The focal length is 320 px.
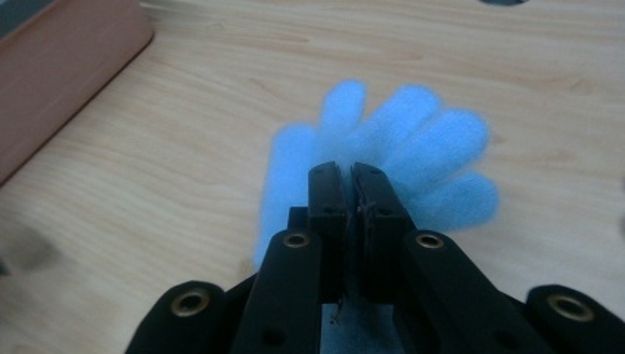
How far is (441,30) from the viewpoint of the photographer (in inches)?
10.27

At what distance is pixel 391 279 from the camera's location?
8.0 centimetres

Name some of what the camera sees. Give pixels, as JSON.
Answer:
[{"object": "fluffy light-blue glove", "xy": [426, 148]}]

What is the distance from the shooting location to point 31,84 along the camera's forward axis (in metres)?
0.237

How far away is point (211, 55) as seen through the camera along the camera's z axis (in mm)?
291

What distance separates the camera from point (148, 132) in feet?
0.819

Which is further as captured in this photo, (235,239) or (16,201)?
(16,201)

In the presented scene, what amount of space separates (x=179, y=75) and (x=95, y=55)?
0.229 ft

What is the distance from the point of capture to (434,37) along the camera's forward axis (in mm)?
257

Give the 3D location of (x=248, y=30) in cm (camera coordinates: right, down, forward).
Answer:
(-6.0, -13.9, 30.3)

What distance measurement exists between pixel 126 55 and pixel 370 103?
234 millimetres

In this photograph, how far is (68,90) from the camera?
26.2 centimetres

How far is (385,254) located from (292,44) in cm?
24.5

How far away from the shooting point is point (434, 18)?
270 millimetres

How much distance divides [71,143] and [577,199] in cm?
34.9

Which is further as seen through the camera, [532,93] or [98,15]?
[98,15]

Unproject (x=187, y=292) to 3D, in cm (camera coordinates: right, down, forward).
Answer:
(-2.3, 2.2, 6.0)

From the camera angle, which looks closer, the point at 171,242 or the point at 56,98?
the point at 171,242
